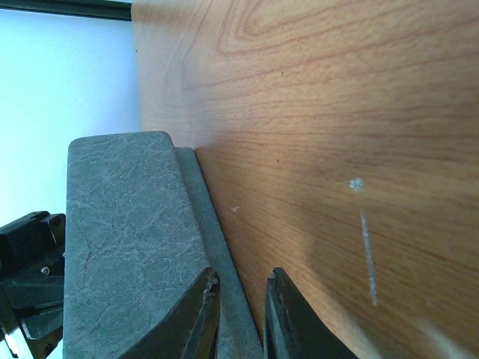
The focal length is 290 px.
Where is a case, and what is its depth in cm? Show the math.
Location: (128, 239)
Endpoints: (66, 245), (227, 244)
Size in the image = sqrt((227 - 66)**2 + (245 - 244)**2) = 161 px
Real size ~ 8.3 cm
Distance from the camera = focal length * real size / size in the image = 290 * 8.3 / 161 = 15.0 cm
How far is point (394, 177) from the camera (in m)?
0.07
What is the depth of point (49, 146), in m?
0.63
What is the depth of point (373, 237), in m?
0.07
